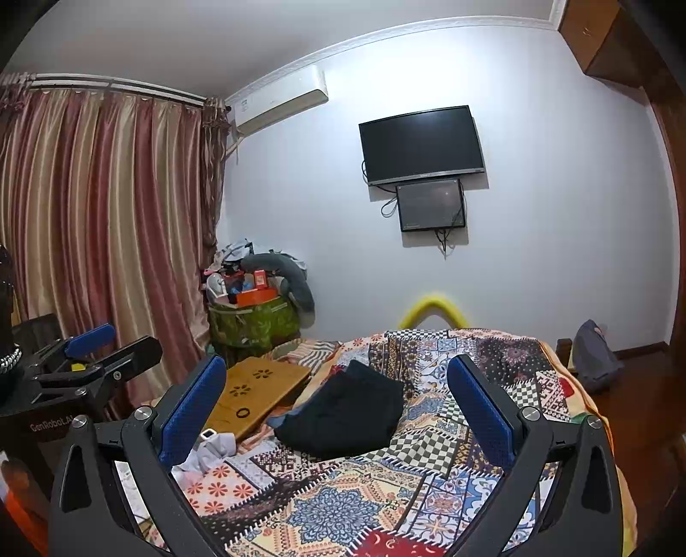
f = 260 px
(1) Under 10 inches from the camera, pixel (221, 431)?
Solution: no
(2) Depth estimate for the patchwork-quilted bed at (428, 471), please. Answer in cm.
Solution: It's about 35.9 centimeters away.
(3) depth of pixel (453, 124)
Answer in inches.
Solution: It's 49.2 inches away.
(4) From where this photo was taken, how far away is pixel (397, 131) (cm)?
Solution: About 140.7 centimeters.
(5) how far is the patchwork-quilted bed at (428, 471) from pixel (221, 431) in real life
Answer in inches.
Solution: Best guess: 22.5 inches.
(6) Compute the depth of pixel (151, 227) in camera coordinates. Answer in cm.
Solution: Estimated at 150.6 centimeters.
